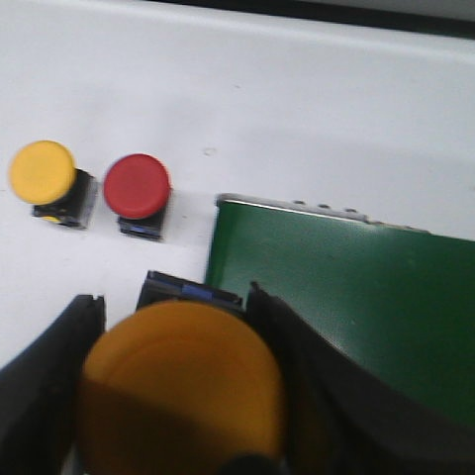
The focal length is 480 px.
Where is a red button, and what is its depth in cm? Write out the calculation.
Location: (138, 180)
Opposite edges: (104, 192), (168, 180)
Size in the image = sqrt((168 - 104)^2 + (192 - 180)^2) = 65 px
Real size: about 3.7 cm
Depth = focal length * real size / size in the image = 480 * 3.7 / 65 = 27.3 cm
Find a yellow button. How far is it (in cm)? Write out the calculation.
Location: (43, 172)
Opposite edges: (9, 172), (75, 172)
Size in the image = 75 - 9 = 66 px
Real size: about 3.8 cm
Depth = focal length * real size / size in the image = 480 * 3.8 / 66 = 27.6 cm
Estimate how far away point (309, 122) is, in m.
0.35
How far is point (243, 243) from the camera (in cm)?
26.3
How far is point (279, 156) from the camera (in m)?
0.34
